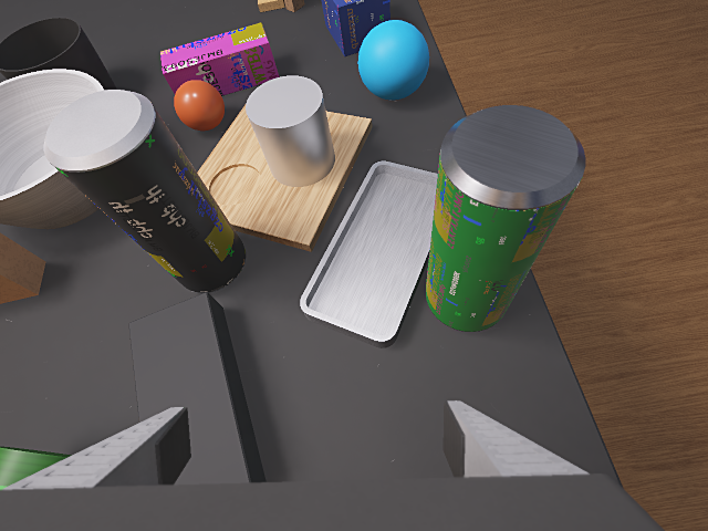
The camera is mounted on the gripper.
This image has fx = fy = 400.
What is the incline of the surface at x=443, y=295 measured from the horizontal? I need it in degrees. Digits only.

90

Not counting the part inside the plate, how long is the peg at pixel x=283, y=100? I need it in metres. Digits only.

0.059

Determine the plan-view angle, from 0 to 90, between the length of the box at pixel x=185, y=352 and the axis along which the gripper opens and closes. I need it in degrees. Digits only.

70

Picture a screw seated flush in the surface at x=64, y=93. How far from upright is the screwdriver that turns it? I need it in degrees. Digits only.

72

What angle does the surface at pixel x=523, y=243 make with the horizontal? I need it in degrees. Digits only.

90

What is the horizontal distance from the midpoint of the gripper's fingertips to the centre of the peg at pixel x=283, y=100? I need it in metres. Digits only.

0.225

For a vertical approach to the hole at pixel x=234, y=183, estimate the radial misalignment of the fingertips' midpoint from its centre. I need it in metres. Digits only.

0.225

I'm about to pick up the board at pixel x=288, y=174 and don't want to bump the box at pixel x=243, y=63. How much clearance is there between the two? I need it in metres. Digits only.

0.028

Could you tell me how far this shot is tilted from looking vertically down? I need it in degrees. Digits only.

30

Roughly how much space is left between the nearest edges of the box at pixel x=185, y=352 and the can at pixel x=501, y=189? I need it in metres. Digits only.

0.129

